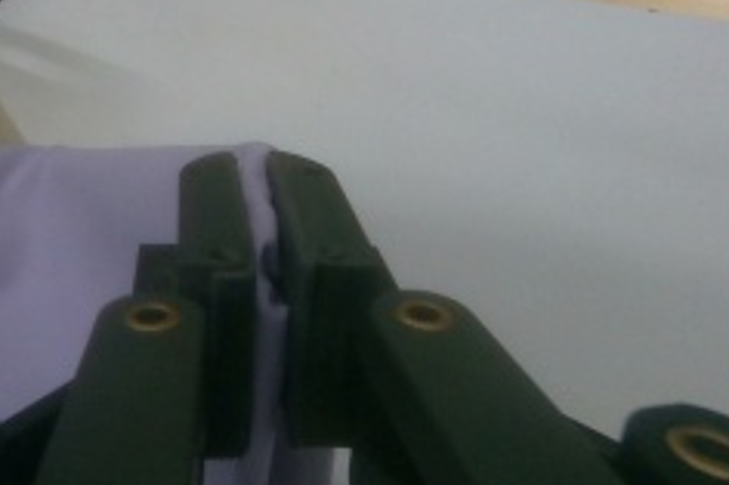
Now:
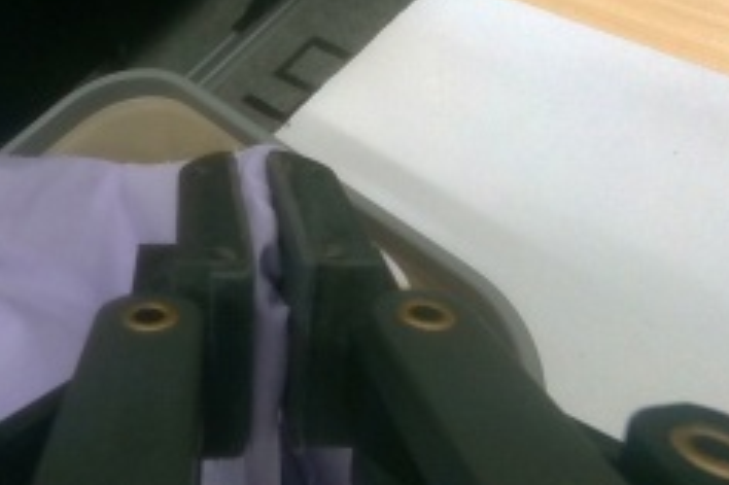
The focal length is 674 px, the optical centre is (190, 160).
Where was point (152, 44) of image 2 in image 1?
hidden
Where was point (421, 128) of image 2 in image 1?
[47, 11]
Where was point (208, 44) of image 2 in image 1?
hidden
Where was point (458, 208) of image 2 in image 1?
[54, 47]
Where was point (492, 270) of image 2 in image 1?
[63, 72]
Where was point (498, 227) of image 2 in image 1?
[72, 50]
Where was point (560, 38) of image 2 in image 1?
out of view
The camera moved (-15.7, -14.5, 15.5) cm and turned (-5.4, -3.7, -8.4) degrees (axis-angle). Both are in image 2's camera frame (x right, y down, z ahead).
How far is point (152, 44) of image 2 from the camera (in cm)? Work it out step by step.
Match in image 1: hidden, so can't triangulate
Depth by eye ≈ 135.9 cm
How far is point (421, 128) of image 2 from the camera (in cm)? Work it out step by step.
Match in image 1: (47, 11)
Lens distortion: small
Without the rotation = (47, 11) rotated by (5.4, 3.7, 8.4) degrees = (117, -72)
Parallax in x = 117 - 421 = -304 px
Pixels from centre = 117 - 190 = -73 px
Depth = (focal length * move right - pixels from centre * move ahead) / parallax = (674 * (-15.7) - (-73) * 15.5) / (-304) = (-10581.8 - (-1131.5)) / (-304) = -9450.3 / (-304) = 31.1 cm
